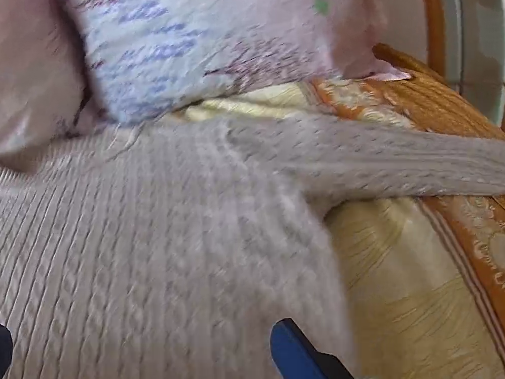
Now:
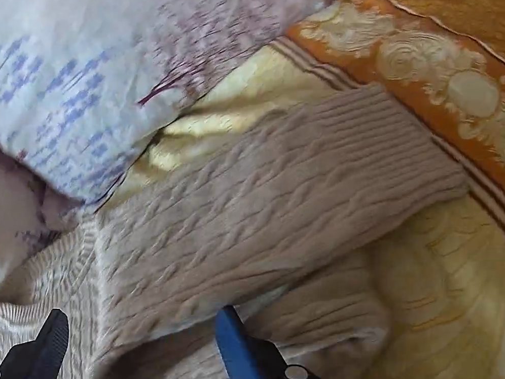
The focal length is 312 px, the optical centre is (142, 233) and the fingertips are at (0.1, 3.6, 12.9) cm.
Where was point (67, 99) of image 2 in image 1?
[162, 44]
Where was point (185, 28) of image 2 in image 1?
[257, 46]
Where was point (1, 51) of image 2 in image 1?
out of view
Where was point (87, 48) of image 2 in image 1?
[199, 22]
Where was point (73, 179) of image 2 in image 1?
[124, 99]
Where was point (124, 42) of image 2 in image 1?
[221, 32]
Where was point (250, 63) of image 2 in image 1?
[281, 87]
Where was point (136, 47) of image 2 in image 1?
[225, 39]
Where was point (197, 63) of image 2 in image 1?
[251, 69]
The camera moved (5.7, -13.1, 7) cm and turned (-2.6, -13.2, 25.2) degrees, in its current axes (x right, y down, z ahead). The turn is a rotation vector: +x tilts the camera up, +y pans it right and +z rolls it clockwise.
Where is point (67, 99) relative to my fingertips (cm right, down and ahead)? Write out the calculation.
In image 1: (162, 44)
Lens distortion: too large to triangulate
Depth ≈ 23.8 cm
Right of the camera ≈ -6.2 cm
Down from the camera ≈ -11.1 cm
Offset = (right, down, depth) - fingertips = (-6.2, -11.1, 23.8) - (0.1, 3.6, 12.9) = (-6.3, -14.7, 10.9) cm
Between the fingers? no
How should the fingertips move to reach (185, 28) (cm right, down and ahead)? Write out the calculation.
In image 1: (257, 46)
Lens distortion: too large to triangulate
Depth ≈ 19.0 cm
Right of the camera ≈ 3.1 cm
Down from the camera ≈ -14.8 cm
Offset = (right, down, depth) - fingertips = (3.1, -14.8, 19.0) - (0.1, 3.6, 12.9) = (3.0, -18.4, 6.1) cm
Between the fingers? no
